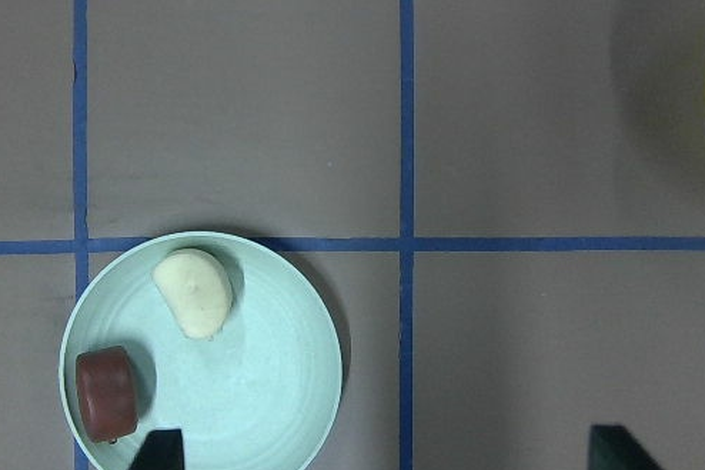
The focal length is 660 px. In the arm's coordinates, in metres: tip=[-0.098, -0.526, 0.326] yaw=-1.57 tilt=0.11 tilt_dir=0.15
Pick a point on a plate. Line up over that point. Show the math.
Plate: pixel (251, 390)
Going straight down, the gripper lands at: (355, 284)
Error right in the image ≈ -0.077 m
Error up in the image ≈ -0.077 m
Image right, in the arm's axes = (cos(yaw), sin(yaw)) = (cos(-1.57), sin(-1.57)) = (0.001, -1.000)
Image up, in the arm's axes = (-sin(yaw), cos(yaw)) = (1.000, 0.001)
Move = error right × image right + error up × image up = -0.077 × (0.001, -1.000) + (-0.077) × (1.000, 0.001) = (-0.077, 0.077) m
Target = tip + move = (-0.098, -0.526) + (-0.077, 0.077) = (-0.175, -0.449) m
Distance to move = √((-0.077)² + 0.077²) = 0.109 m
Lined up already (within 0.02 m)? 0.109 ≥ 0.02, so no
